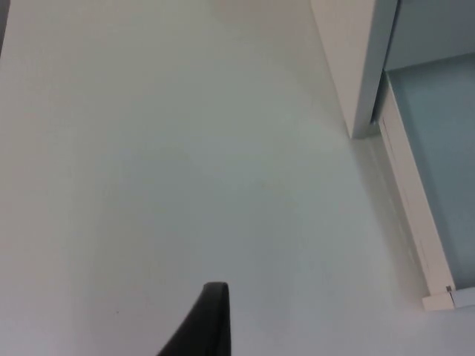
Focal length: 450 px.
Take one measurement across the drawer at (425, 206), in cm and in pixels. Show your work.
Actual size ~ 19.6 cm
Opposite edges: (425, 64), (425, 307)
Size in the image = 307 - 64 = 243 px
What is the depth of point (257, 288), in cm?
40.2
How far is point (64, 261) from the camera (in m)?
0.44
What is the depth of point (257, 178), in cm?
44.7
